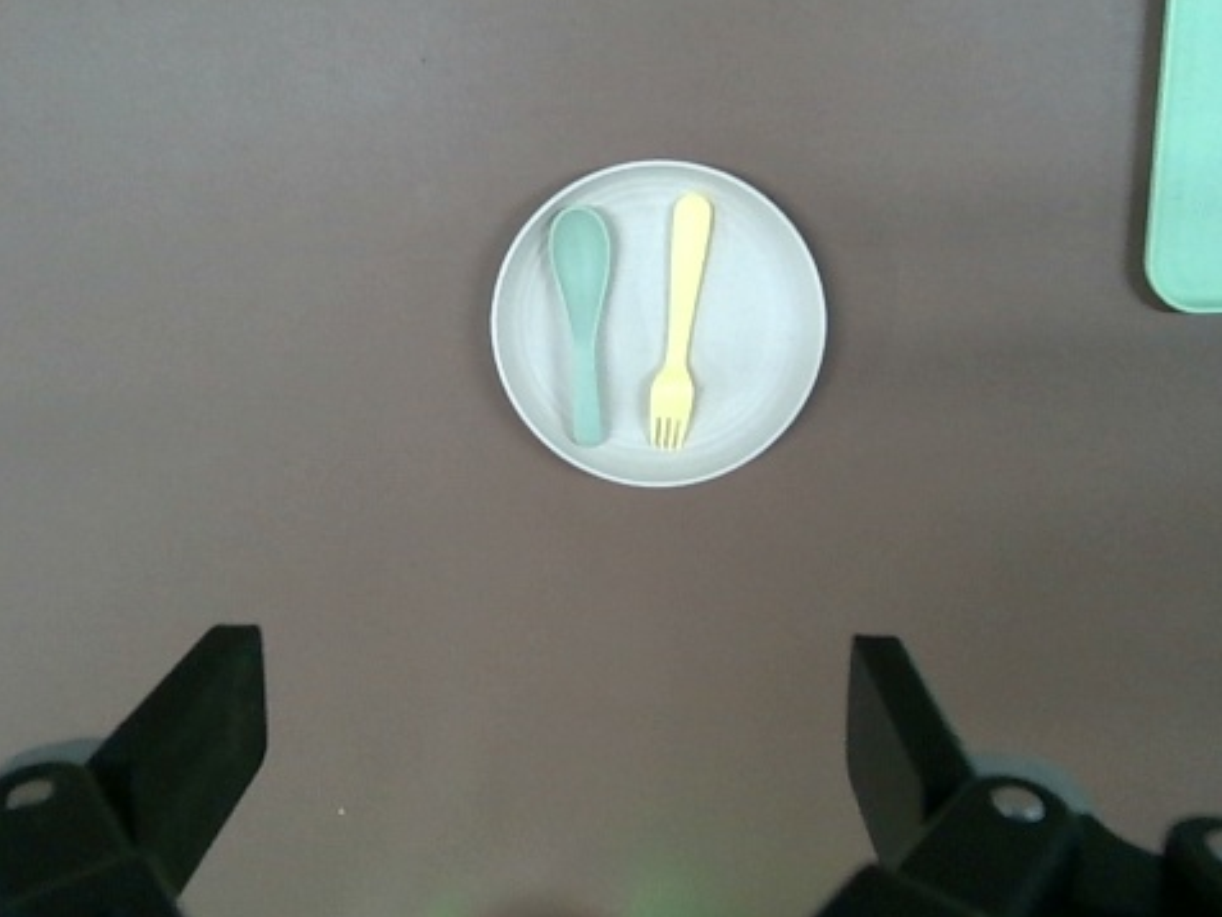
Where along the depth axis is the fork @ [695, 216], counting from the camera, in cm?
59.4 cm

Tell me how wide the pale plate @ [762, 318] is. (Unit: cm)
20.1 cm

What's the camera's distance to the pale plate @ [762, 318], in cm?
61.1 cm

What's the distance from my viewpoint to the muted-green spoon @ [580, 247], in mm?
597 mm

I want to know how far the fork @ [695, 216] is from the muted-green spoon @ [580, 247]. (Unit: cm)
7.1 cm

